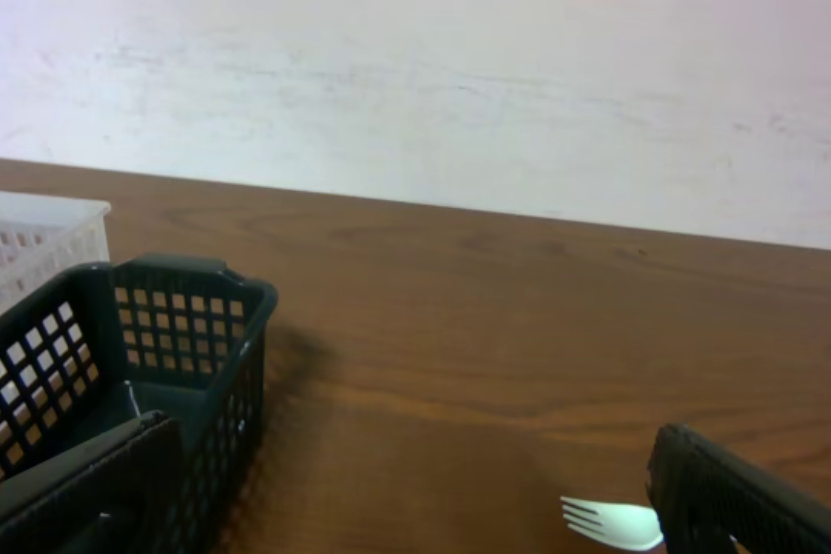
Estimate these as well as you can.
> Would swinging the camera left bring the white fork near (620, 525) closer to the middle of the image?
No
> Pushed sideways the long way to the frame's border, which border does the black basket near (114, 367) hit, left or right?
Right
